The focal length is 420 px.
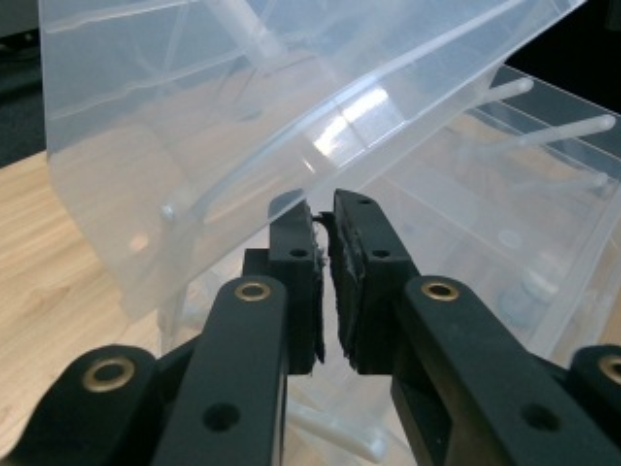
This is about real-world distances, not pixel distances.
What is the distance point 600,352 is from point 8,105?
194.2 centimetres

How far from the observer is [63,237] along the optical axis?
37.5 centimetres

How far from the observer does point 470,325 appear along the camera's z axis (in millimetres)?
67

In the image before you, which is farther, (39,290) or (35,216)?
(35,216)

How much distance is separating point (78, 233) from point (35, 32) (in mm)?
1925

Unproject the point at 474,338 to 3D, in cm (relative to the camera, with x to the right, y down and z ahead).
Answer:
(2.4, 1.6, 6.4)

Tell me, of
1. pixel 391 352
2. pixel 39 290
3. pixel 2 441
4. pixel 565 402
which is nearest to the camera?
pixel 565 402

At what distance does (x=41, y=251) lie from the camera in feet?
1.19

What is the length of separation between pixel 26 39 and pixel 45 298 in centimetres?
198.0

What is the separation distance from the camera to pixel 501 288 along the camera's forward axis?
37.4 centimetres

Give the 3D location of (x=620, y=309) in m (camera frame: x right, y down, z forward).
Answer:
(0.291, 0.072, 0.409)

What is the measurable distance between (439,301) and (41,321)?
0.35m

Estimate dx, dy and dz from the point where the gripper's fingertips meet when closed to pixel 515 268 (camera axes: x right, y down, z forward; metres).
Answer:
(0.181, 0.036, 0.273)

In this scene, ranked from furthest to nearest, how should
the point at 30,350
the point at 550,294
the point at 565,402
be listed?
1. the point at 550,294
2. the point at 30,350
3. the point at 565,402

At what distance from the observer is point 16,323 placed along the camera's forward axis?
0.32 meters

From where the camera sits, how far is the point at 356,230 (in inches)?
3.75

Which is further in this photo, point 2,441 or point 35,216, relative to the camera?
point 35,216

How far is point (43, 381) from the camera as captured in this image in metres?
0.29

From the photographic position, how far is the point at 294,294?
0.08 metres

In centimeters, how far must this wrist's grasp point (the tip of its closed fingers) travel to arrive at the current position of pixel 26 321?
31.6

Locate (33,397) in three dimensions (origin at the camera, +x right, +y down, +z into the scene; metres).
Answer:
(-0.194, 0.115, 0.284)

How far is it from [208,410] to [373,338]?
1.63 inches

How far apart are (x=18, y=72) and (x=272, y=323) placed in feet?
6.90

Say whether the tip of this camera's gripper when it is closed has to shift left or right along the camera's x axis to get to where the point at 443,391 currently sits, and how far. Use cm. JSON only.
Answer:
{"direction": "right", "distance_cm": 1.9}

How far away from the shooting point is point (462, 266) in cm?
37.7

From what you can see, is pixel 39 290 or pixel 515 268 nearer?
pixel 39 290

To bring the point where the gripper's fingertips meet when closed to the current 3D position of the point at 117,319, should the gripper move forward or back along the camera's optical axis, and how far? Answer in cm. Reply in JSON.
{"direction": "forward", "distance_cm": 22.3}
